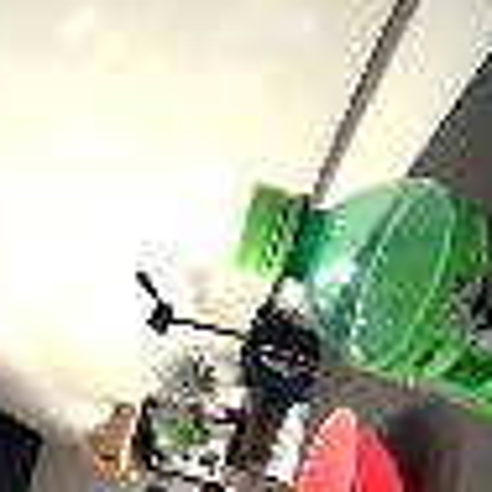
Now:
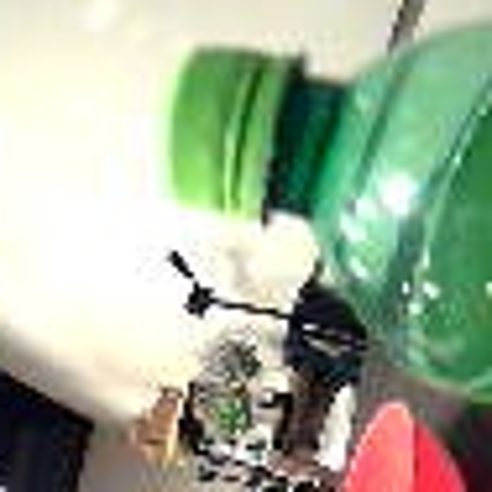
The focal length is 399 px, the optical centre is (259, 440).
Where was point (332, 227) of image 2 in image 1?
[314, 287]
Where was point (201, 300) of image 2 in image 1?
[164, 317]
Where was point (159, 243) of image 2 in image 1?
[127, 262]
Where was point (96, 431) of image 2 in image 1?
[46, 446]
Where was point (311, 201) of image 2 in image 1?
[304, 273]
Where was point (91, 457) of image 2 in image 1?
[40, 473]
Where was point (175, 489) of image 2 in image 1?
out of view
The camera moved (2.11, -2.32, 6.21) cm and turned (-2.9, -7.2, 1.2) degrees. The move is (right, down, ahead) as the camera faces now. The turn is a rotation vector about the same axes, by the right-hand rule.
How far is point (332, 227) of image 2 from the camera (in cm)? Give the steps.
In image 1: (314, 287)
Lens distortion: too large to triangulate
Depth by eye ~ 6.0 cm
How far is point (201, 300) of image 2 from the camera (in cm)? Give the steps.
In image 1: (164, 317)
Lens distortion: too large to triangulate
Depth by eye ~ 122.1 cm
